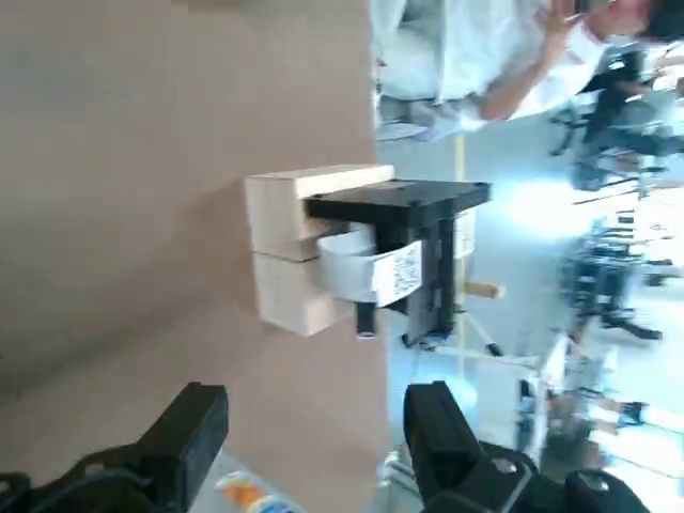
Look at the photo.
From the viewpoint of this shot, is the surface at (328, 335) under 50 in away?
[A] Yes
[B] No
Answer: A
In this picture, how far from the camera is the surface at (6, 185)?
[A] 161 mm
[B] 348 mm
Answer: B
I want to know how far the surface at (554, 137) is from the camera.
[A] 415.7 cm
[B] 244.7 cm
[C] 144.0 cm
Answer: A
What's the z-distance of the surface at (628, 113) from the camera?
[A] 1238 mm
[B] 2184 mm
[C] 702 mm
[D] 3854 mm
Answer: D
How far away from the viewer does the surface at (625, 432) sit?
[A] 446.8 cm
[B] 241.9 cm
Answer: A
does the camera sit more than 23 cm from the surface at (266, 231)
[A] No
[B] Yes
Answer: B
